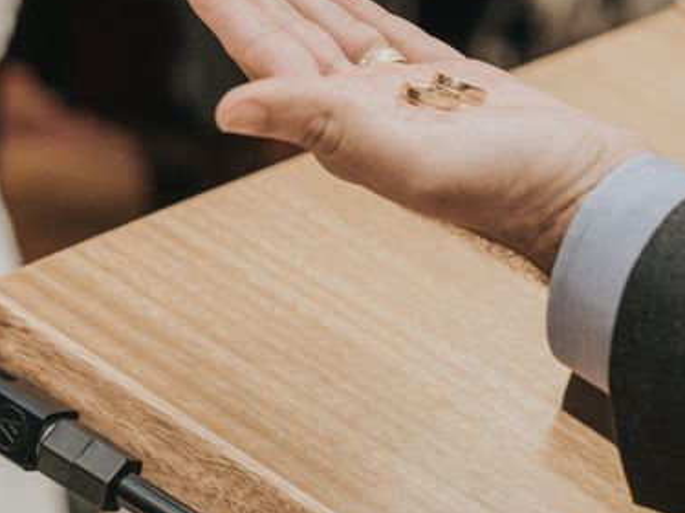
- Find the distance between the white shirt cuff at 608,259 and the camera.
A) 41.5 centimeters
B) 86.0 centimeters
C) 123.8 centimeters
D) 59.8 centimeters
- B
